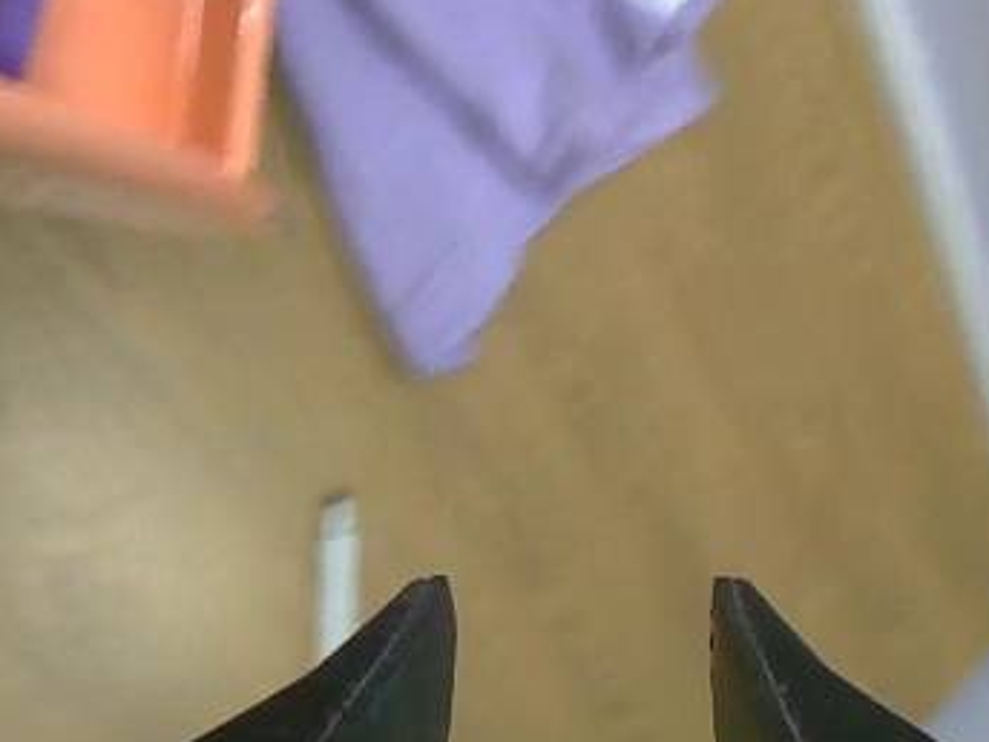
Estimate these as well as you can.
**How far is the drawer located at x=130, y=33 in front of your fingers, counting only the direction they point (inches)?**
Approx. 4.0 inches

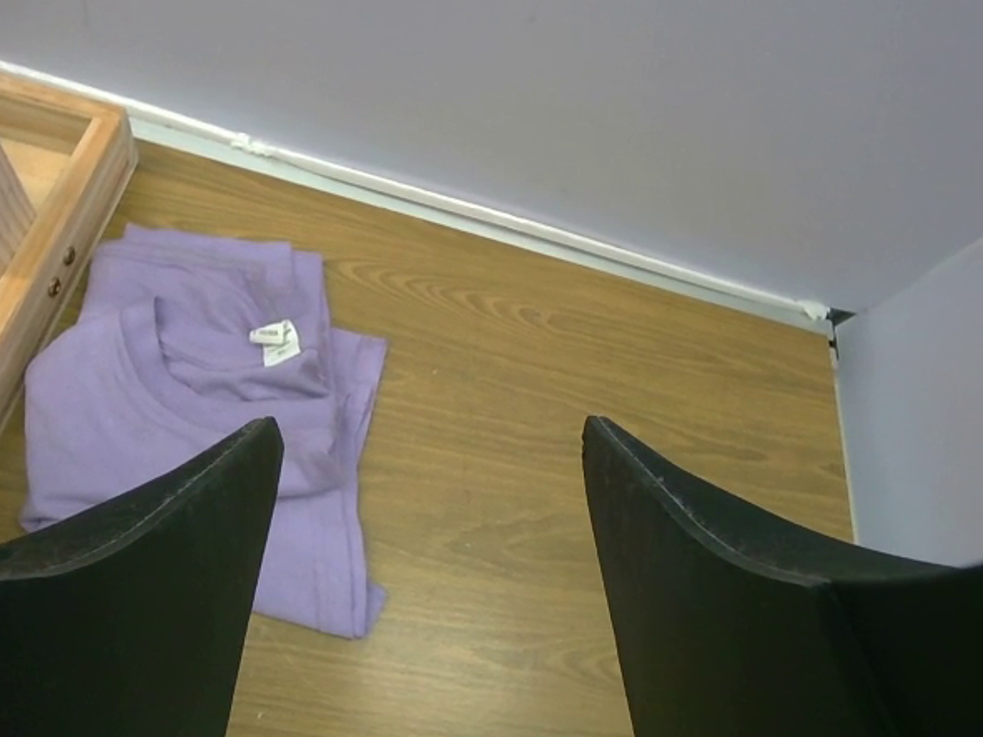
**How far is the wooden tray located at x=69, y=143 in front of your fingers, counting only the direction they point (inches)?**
Approx. 12.5 inches

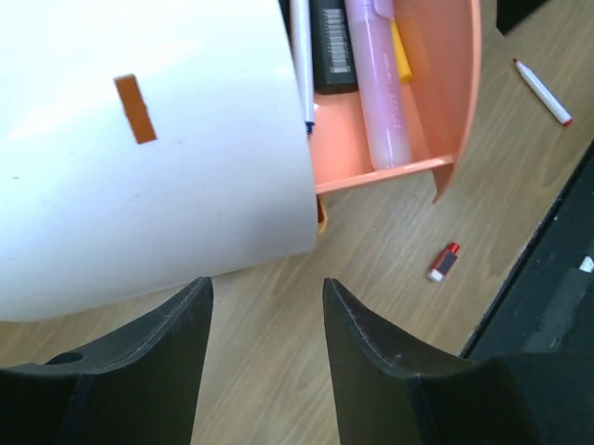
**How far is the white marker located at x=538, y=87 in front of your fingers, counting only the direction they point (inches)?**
Approx. 11.3 inches

